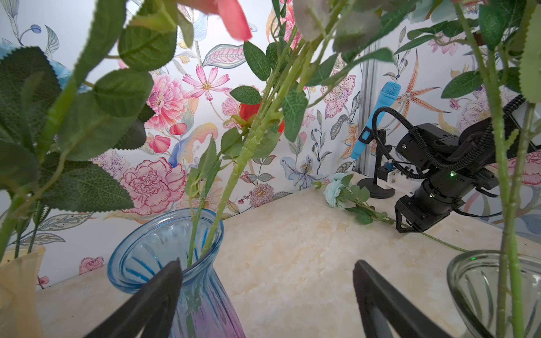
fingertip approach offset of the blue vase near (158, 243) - 3.3 in.
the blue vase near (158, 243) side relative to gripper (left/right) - Left.
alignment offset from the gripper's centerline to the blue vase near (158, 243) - Left by 4.7 in, then down by 3.0 in.
